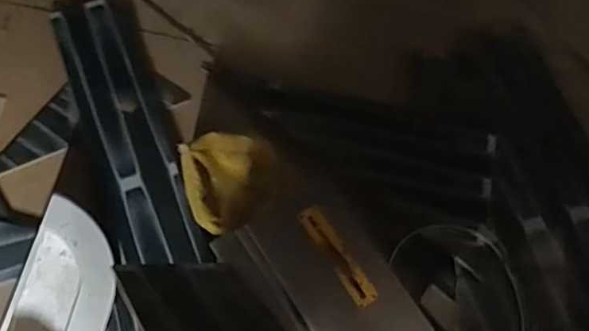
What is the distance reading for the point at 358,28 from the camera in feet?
6.23

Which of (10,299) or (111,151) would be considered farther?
(111,151)

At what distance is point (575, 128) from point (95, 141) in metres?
1.26

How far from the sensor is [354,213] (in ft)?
4.27

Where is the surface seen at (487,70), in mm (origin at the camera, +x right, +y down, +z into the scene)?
(529, -260, 1770)

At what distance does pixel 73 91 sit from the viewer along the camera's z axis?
159.8 cm

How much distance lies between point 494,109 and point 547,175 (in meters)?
0.24

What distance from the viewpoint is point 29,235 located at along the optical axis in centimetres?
144.4

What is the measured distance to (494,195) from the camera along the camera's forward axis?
4.998 ft

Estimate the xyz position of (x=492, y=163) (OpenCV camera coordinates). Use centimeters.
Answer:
(50.7, 0.0, 162.9)

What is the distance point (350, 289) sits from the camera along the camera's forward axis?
1202mm

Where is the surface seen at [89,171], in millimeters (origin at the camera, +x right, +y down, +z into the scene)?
(-545, 15, 1511)

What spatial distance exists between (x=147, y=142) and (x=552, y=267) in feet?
3.52

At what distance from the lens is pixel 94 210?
1444 mm

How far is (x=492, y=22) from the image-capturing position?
5.880 feet

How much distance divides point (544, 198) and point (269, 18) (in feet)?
3.06

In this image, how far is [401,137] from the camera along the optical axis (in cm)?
184.5

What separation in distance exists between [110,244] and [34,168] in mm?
346

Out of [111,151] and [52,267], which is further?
[111,151]

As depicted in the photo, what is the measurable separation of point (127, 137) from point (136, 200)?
188 mm
